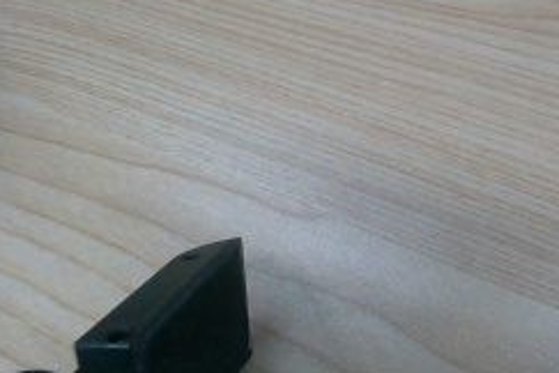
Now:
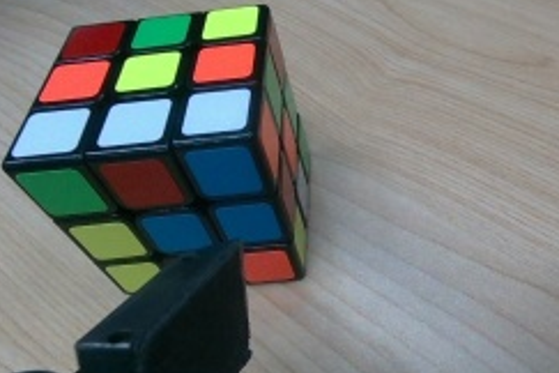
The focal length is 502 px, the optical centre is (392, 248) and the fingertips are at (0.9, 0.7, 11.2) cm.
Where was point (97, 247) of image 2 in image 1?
out of view
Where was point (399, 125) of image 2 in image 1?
[18, 10]
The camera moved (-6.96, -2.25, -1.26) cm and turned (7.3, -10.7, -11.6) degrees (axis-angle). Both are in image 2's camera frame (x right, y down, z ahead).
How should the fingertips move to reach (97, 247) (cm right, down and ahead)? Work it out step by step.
Match in image 1: out of view, so can't triangulate
Depth: about 12.8 cm
Right of the camera = (x - centre x) * depth / focal length = (97 - 392) * 12.8 / 502 = -7.5 cm
Down from the camera = (y - centre y) * depth / focal length = (247 - 248) * 12.8 / 502 = 0.0 cm
From the fingertips = (right, down, depth) - fingertips = (-7.5, 0.0, 12.8) - (0.9, 0.7, 11.2) = (-8.4, -0.7, 1.6) cm
Is that point where the fingertips would close? no
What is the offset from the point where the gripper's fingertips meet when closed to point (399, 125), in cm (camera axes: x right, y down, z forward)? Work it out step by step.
Match in image 1: (18, 10)
Lens distortion: small
Without the rotation = (18, 10) rotated by (-7.3, 10.7, 11.6) degrees = (201, 53)
Shift in x = 201 - 399 = -198 px
Pixels from centre = 201 - 392 = -191 px
Depth = (focal length * move right - pixels from centre * move ahead) / shift = (502 * (-6.96) - (-191) * (-1.26)) / (-198) = (-3493.92 - 240.66) / (-198) = -3734.58 / (-198) = 18.9 cm
Right of the camera = (x - centre x) * depth / focal length = (399 - 392) * 18.9 / 502 = 0.3 cm
Down from the camera = (y - centre y) * depth / focal length = (125 - 248) * 18.9 / 502 = -4.6 cm
From the fingertips = (right, down, depth) - fingertips = (0.3, -4.6, 18.9) - (0.9, 0.7, 11.2) = (-0.6, -5.3, 7.7) cm
Is that point where the fingertips would close? no
